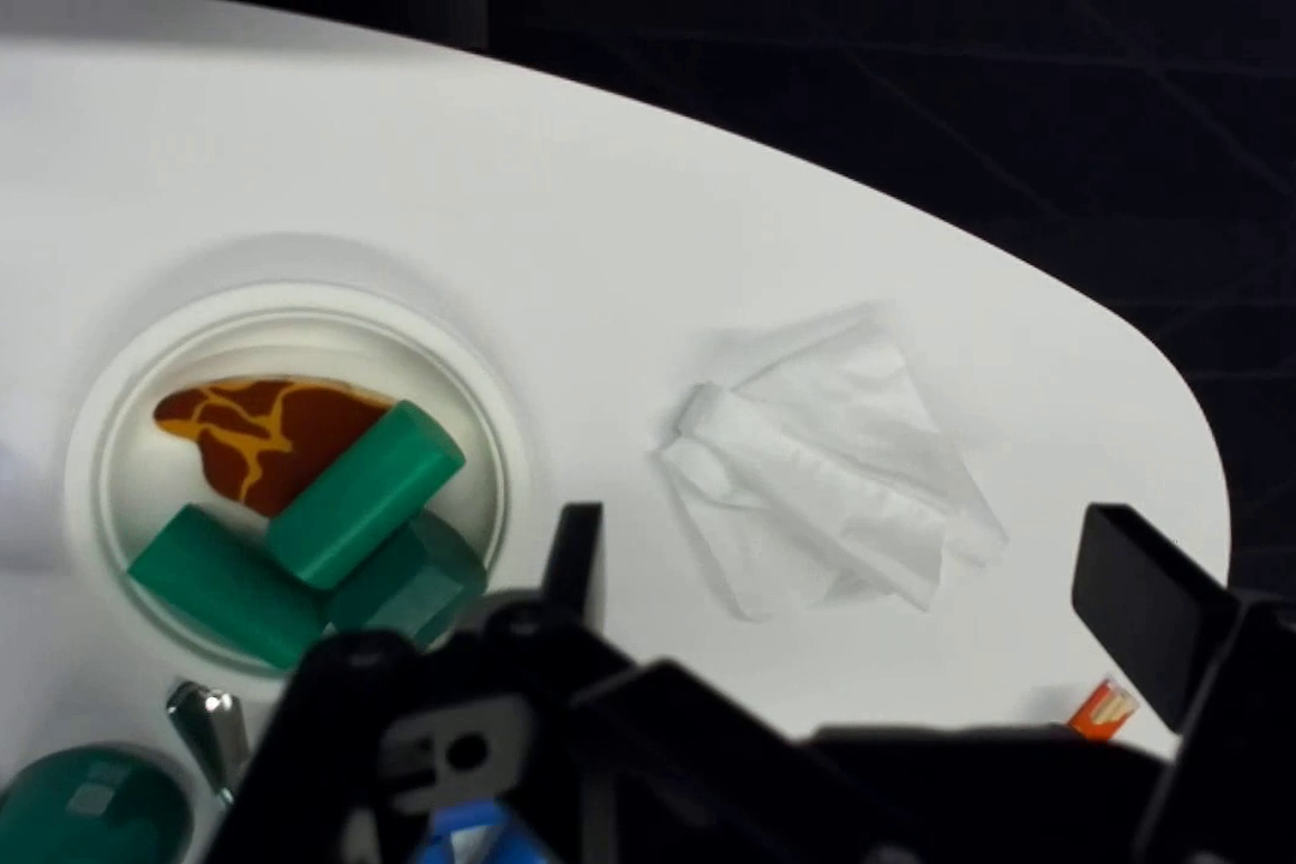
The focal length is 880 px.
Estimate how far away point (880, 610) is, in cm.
37.3
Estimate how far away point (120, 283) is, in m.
0.282
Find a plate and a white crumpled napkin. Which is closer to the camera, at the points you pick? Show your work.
Plate: pixel (91, 480), depth ≈ 28.1 cm
White crumpled napkin: pixel (822, 468), depth ≈ 31.8 cm
Depths: 28.1 < 31.8
Answer: plate
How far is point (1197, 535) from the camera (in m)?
0.402
